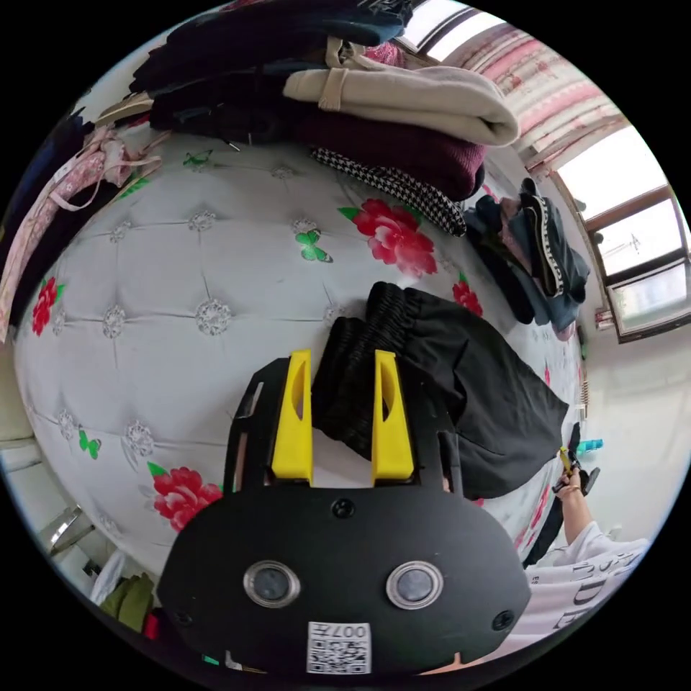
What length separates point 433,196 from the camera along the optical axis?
27.5 centimetres

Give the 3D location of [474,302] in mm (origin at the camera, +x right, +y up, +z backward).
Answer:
(254, 95, -355)

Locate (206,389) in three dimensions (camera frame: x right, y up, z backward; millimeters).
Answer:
(-139, -39, -166)

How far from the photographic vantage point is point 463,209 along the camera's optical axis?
0.347 meters

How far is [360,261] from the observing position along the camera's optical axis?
261 millimetres

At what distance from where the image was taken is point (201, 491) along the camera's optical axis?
142 millimetres

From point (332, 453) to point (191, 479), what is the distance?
15.4 centimetres

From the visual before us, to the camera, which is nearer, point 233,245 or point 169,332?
point 169,332

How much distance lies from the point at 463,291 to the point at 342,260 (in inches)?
9.87

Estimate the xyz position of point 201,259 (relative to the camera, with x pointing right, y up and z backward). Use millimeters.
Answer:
(-167, 103, -180)

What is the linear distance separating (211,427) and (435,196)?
46.1cm

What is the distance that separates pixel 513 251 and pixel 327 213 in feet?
1.239

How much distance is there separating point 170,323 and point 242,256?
0.109m

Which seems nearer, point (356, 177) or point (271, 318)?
point (271, 318)

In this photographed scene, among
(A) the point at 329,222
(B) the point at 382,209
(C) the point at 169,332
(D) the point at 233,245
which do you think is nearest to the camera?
(C) the point at 169,332

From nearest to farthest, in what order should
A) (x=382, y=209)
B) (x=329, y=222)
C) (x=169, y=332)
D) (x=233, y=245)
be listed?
(x=169, y=332) < (x=233, y=245) < (x=329, y=222) < (x=382, y=209)

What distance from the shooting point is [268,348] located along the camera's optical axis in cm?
19.8

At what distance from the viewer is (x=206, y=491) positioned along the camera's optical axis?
14.4cm

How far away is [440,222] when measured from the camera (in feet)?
1.053

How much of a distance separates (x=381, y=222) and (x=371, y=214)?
0.073 ft

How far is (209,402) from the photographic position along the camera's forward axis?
16.6cm

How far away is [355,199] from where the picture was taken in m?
0.283
